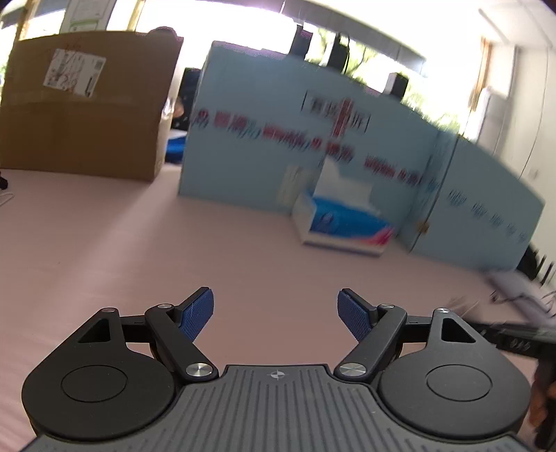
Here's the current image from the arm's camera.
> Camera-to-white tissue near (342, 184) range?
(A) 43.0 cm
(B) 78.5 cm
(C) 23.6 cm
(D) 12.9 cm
(A)
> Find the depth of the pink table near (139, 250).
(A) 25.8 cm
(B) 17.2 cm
(A)
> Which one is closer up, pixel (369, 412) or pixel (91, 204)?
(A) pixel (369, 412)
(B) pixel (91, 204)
(A)
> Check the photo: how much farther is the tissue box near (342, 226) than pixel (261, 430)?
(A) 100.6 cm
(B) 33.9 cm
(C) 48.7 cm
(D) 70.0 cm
(B)
